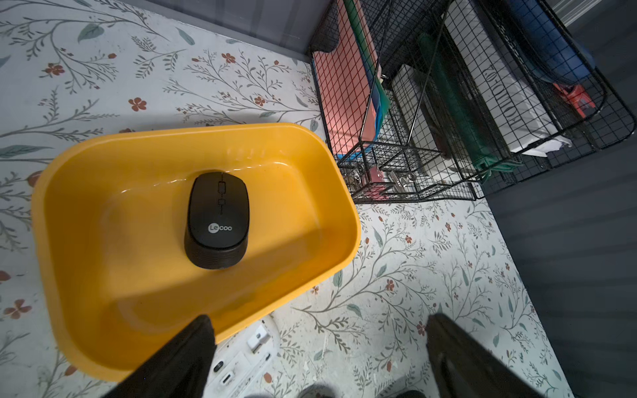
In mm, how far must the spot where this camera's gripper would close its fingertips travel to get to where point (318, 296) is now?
185

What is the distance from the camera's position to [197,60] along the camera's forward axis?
0.306m

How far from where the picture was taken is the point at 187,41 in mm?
310

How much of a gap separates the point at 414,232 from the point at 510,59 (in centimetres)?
28.0

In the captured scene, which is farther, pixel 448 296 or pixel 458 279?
pixel 458 279

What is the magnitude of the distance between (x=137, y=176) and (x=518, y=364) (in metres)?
0.640

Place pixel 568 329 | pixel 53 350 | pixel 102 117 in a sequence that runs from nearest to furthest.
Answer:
pixel 53 350 → pixel 102 117 → pixel 568 329

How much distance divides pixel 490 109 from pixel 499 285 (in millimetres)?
334

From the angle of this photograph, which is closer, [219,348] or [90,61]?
[219,348]

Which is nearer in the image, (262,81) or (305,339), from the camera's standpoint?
(305,339)

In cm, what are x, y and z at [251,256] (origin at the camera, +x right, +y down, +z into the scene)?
(-7.3, 6.0, 24.7)

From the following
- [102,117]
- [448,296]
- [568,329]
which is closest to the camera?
[102,117]

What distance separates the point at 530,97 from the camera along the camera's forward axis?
1.031ft

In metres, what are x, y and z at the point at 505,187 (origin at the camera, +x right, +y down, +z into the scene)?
(0.410, -0.024, 0.487)

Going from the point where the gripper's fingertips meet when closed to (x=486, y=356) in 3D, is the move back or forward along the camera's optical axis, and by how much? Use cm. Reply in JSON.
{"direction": "back", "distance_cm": 2.7}

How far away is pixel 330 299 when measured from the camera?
27.6 centimetres

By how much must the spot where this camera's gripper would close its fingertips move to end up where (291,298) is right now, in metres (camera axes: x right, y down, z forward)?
(-0.022, 0.029, 0.095)

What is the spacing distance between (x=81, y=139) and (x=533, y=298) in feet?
2.813

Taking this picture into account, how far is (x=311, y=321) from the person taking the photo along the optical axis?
256 millimetres

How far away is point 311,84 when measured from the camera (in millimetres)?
402

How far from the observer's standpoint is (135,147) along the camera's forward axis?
0.595ft

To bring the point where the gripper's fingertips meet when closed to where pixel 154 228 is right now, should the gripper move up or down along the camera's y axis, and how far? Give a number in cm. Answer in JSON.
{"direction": "up", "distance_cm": 2.4}

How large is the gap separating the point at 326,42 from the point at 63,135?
0.397 meters

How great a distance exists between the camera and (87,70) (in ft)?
0.778

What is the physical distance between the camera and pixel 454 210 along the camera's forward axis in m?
0.479

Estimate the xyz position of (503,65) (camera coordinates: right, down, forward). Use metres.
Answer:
(0.280, -0.189, 0.336)

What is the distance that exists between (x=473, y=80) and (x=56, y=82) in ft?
1.796
